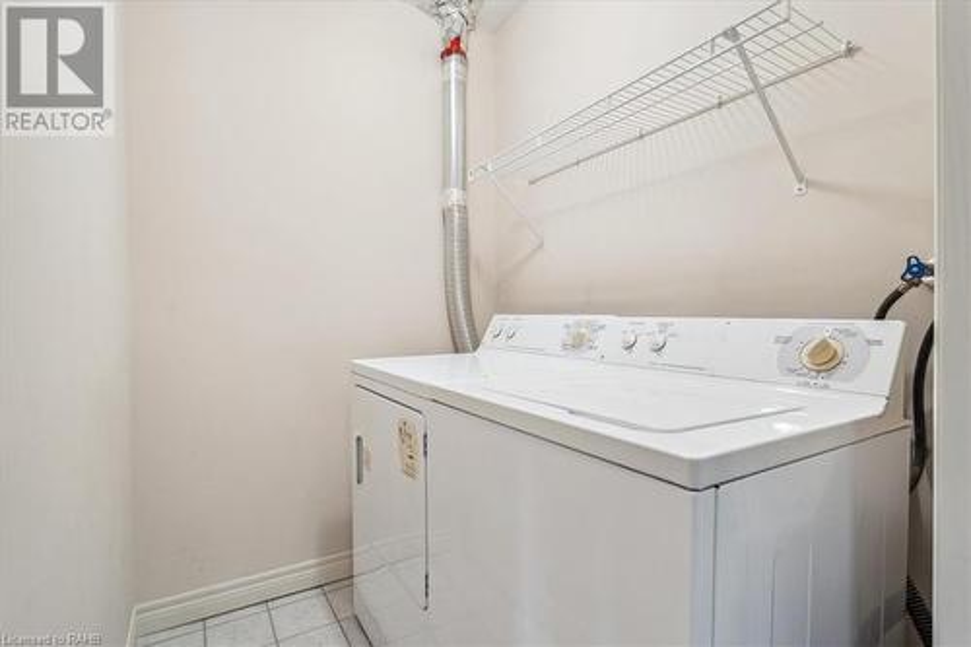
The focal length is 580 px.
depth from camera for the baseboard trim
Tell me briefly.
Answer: From the lens, the baseboard trim is about 2.01m away.
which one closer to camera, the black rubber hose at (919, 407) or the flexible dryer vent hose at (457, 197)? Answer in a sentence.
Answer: From the camera's viewpoint, the closer of the black rubber hose at (919, 407) and the flexible dryer vent hose at (457, 197) is the black rubber hose.
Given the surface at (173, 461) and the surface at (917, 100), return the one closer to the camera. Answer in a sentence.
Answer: Comparing how far the surface at (173, 461) and the surface at (917, 100) are from the camera, the nearer is the surface at (917, 100).
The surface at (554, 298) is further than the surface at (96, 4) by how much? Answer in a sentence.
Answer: Behind the surface at (96, 4), at a greater camera distance, sits the surface at (554, 298), by 0.66m.
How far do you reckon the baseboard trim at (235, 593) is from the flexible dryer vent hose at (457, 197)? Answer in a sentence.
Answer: Going straight from the baseboard trim at (235, 593) to the flexible dryer vent hose at (457, 197) covers 1.66m.
